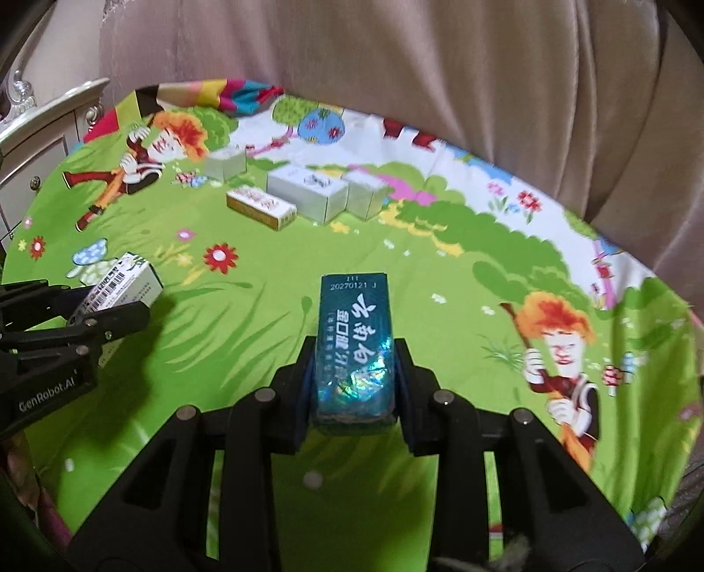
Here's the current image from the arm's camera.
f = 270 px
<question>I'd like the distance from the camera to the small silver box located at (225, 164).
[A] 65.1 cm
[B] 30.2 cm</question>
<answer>B</answer>
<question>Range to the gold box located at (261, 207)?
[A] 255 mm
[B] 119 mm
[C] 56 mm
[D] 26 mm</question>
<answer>A</answer>
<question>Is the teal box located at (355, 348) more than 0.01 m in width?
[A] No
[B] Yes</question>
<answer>B</answer>
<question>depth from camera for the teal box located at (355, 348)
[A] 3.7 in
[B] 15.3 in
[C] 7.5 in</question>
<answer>A</answer>
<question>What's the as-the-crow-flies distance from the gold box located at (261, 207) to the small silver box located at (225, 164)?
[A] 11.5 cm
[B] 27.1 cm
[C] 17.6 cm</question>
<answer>A</answer>
